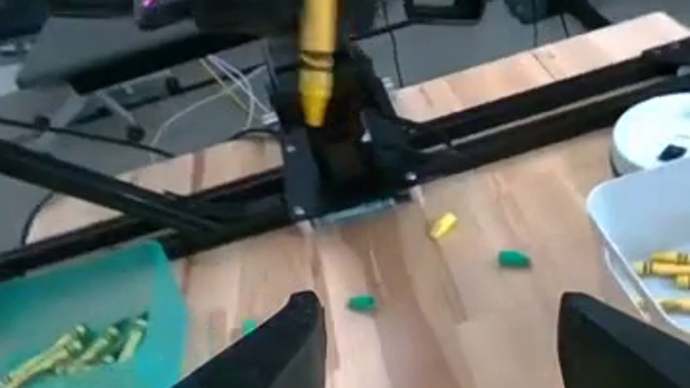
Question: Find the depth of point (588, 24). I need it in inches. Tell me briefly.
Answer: From the lens, point (588, 24) is about 96.5 in away.

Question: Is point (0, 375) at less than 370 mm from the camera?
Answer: no

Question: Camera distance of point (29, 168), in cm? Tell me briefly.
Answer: The camera is separated from point (29, 168) by 53.7 cm.

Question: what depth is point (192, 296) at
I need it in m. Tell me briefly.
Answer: Measured from the camera, point (192, 296) is 0.558 m away.

